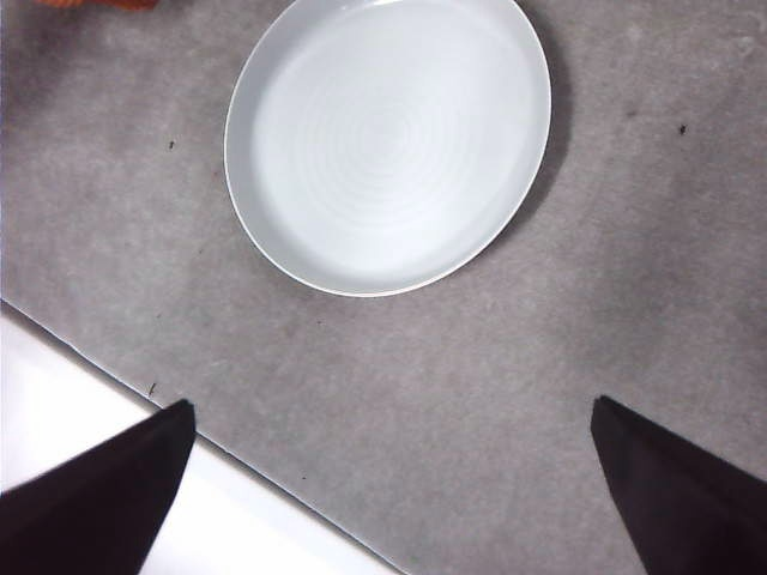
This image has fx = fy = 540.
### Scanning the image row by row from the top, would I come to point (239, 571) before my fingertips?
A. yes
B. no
B.

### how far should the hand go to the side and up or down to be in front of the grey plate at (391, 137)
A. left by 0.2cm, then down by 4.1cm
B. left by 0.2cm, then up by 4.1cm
B.

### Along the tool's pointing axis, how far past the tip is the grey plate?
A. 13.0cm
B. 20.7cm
B.

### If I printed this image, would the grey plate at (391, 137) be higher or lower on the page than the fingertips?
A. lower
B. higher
B.

